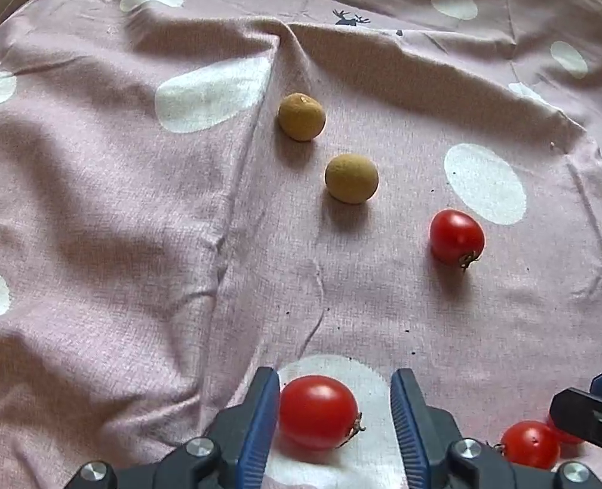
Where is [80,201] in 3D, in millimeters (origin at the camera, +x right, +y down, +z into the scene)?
(-98, -21, 141)

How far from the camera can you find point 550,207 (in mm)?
218

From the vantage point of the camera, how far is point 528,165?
239 mm

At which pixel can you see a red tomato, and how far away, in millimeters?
(319, 413), 109 millimeters

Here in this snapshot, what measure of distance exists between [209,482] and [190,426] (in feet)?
0.111

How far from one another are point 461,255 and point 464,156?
0.328ft

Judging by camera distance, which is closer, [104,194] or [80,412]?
[80,412]

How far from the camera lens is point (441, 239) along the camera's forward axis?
0.168 meters

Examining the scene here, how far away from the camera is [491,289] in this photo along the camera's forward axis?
17.6 centimetres

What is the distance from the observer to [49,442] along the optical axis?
0.315 feet

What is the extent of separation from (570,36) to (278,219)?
0.538 metres

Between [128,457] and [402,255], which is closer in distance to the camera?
[128,457]

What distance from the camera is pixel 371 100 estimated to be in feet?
0.770

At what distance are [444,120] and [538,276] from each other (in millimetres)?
128

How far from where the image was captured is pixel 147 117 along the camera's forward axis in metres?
0.178

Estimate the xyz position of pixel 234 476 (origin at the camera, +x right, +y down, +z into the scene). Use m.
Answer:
(-0.015, 0.048, 0.066)

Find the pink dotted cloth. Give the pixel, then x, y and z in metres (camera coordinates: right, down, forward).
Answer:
[101, 230], at (-0.081, -0.007, 0.133)

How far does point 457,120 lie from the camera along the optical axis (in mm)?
242

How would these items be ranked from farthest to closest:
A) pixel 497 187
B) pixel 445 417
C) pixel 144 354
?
1. pixel 497 187
2. pixel 144 354
3. pixel 445 417
